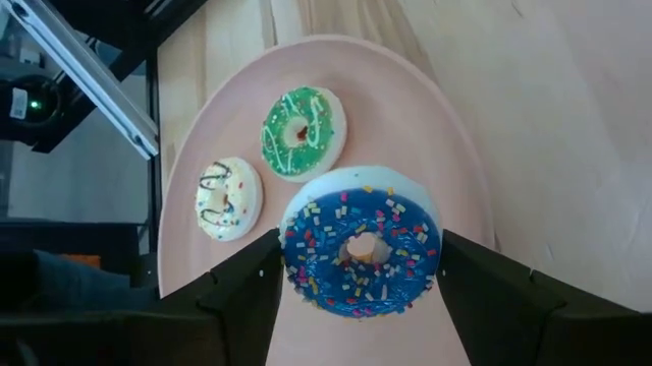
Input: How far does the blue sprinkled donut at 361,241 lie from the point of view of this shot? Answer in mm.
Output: About 98 mm from the camera.
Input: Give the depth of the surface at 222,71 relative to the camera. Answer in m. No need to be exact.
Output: Its depth is about 0.24 m.
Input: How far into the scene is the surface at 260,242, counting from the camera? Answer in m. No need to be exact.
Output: The camera is 0.09 m from the surface at 260,242.
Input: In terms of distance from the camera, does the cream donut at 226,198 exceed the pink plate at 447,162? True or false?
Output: True.
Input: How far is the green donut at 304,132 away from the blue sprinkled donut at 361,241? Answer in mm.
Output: Looks like 82 mm.
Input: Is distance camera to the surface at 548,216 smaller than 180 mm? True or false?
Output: True.
